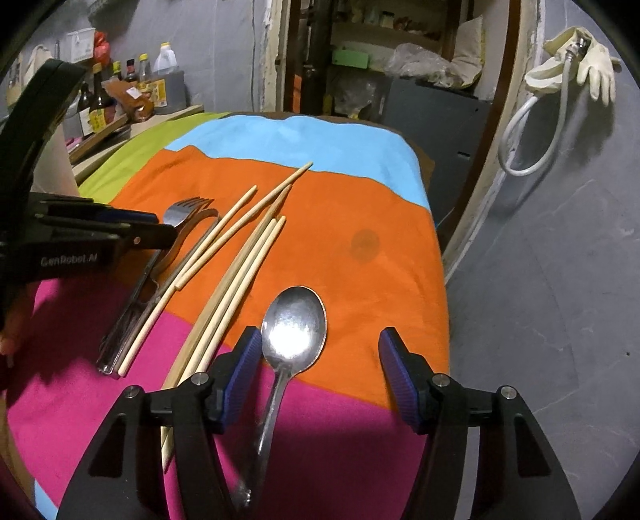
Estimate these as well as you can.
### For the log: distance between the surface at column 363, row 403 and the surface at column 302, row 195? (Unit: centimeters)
17.4

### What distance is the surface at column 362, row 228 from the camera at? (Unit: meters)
0.189

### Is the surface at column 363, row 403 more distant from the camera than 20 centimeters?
no

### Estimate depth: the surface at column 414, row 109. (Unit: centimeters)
79.1

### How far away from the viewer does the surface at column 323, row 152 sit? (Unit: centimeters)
27.3

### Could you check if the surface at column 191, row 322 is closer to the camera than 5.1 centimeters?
no

